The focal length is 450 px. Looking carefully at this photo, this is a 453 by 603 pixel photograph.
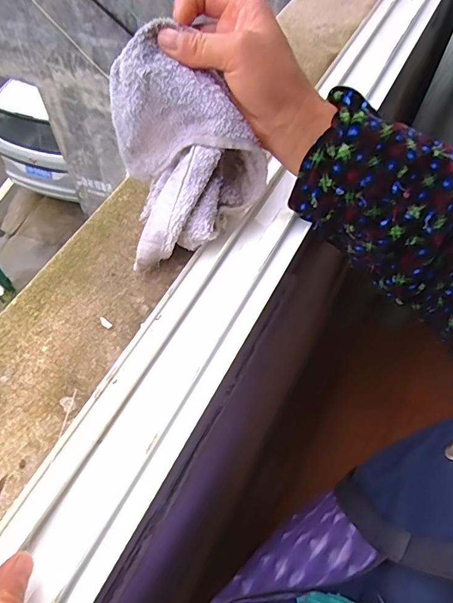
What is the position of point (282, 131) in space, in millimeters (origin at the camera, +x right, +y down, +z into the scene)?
(38, -115, 305)

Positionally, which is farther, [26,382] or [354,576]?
[26,382]

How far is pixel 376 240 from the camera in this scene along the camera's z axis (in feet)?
1.037

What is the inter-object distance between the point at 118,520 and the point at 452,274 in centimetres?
28.0

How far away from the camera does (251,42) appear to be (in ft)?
0.914

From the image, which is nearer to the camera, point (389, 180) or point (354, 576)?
point (354, 576)

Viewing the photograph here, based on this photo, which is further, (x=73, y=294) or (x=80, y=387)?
(x=73, y=294)

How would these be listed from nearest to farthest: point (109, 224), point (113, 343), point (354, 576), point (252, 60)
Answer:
point (354, 576) → point (252, 60) → point (113, 343) → point (109, 224)

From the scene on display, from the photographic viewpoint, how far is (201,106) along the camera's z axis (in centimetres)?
30.0

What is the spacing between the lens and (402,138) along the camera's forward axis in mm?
301

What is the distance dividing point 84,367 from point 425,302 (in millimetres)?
258

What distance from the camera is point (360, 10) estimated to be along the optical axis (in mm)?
544

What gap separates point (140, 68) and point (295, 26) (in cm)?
33.7

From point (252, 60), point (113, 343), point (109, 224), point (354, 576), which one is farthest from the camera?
point (109, 224)

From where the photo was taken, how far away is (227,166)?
34.8cm

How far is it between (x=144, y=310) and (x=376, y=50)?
0.483 metres

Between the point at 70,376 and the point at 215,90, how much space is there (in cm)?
21.6

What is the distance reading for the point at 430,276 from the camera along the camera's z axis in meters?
0.326

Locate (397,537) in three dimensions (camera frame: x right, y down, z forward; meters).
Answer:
(0.078, 0.108, 0.204)

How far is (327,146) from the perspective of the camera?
294 mm

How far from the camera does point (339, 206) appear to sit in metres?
0.310

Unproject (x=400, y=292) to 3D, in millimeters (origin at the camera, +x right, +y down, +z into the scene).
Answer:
(131, -7, 339)

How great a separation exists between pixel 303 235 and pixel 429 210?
0.089m
